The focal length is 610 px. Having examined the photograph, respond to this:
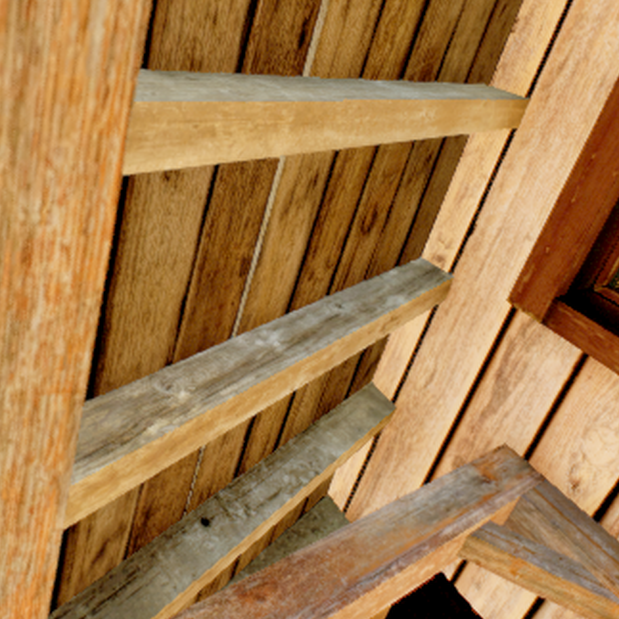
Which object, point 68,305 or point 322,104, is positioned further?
point 322,104

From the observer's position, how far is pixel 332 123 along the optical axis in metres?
1.16

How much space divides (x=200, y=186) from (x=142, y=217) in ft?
0.49

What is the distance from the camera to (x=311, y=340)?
5.73 ft

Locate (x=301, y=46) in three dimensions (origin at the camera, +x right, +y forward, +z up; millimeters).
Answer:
(-17, 1237, 558)

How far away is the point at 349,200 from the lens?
70.6 inches

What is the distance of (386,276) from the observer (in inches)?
90.3

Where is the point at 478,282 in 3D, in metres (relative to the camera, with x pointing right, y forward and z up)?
(0.62, 2.40, 0.12)

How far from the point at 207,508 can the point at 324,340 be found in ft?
2.34

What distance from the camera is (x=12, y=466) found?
2.17 feet

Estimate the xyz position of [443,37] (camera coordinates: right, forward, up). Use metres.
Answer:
(0.39, 1.75, 0.80)

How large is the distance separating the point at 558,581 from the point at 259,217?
1432 millimetres

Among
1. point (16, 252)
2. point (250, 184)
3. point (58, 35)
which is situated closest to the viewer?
point (58, 35)

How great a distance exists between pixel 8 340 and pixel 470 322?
208 cm

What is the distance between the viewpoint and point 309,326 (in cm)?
181

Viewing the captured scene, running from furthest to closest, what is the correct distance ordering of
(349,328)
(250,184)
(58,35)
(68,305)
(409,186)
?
(409,186) → (349,328) → (250,184) → (68,305) → (58,35)

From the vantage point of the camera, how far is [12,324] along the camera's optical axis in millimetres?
559

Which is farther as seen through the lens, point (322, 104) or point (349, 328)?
point (349, 328)

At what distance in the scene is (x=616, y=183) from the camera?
196 cm

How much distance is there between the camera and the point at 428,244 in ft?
8.33

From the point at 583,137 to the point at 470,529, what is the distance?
4.20 ft

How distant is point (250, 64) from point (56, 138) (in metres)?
0.74
